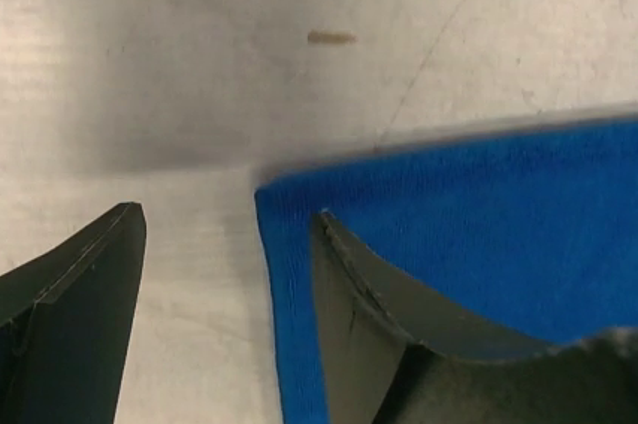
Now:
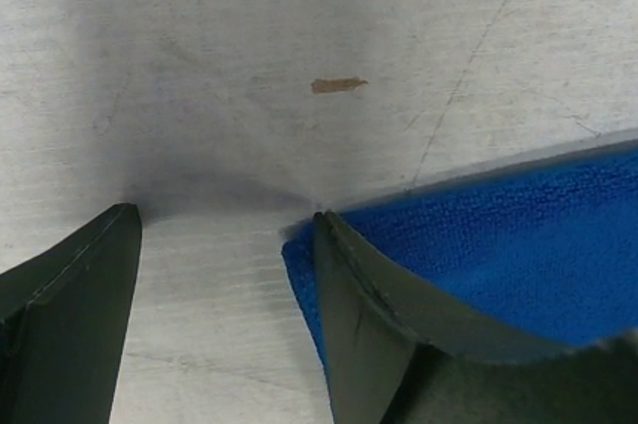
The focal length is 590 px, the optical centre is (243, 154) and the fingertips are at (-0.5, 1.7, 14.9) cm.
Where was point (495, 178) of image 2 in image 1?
[450, 142]
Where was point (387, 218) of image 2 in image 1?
[355, 172]
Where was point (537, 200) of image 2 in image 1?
[478, 167]
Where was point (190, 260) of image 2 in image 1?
[170, 201]
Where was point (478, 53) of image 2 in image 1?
[450, 24]
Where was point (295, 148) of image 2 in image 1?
[283, 97]
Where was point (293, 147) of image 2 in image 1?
[282, 95]
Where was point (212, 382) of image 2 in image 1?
[175, 329]
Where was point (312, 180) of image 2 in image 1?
[294, 128]
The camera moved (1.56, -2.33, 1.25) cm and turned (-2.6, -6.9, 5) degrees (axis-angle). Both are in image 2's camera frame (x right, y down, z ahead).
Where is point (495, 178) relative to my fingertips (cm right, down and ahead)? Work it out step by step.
In image 1: (450, 142)
Lens distortion: small
Corrected for the turn = (450, 142) rotated by (2.6, 6.9, -5) degrees = (531, 92)
Shift in y = 92 - 178 = -86 px
Pixels from centre = 92 - 154 = -62 px
Depth = (focal length * move down - pixels from centre * move ahead) / shift = (590 * (-2.33) - (-62) * 1.25) / (-86) = (-1374.7 - (-77.5)) / (-86) = -1297.2 / (-86) = 15.1 cm
Right of the camera = (x - centre x) * depth / focal length = (495 - 243) * 15.1 / 590 = 6.4 cm
Down from the camera = (y - centre y) * depth / focal length = (178 - 154) * 15.1 / 590 = 0.6 cm
From the fingertips = (right, down, depth) - fingertips = (6.4, 0.6, 15.1) - (-0.5, 1.7, 14.9) = (6.9, -1.1, 0.2) cm
Would closing now pinch that exact spot? no
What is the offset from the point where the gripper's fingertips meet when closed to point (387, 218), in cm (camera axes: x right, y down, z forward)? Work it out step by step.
In image 1: (355, 172)
Lens distortion: small
Corrected for the turn = (355, 172) rotated by (2.6, 6.9, -5) degrees = (431, 132)
Shift in y = 132 - 218 = -86 px
Pixels from centre = 132 - 154 = -22 px
Depth = (focal length * move down - pixels from centre * move ahead) / shift = (590 * (-2.33) - (-22) * 1.25) / (-86) = (-1374.7 - (-27.5)) / (-86) = -1347.2 / (-86) = 15.7 cm
Right of the camera = (x - centre x) * depth / focal length = (387 - 243) * 15.7 / 590 = 3.8 cm
Down from the camera = (y - centre y) * depth / focal length = (218 - 154) * 15.7 / 590 = 1.7 cm
From the fingertips = (right, down, depth) - fingertips = (3.8, 1.7, 15.7) - (-0.5, 1.7, 14.9) = (4.3, 0.0, 0.8) cm
Would closing now pinch that exact spot? maybe
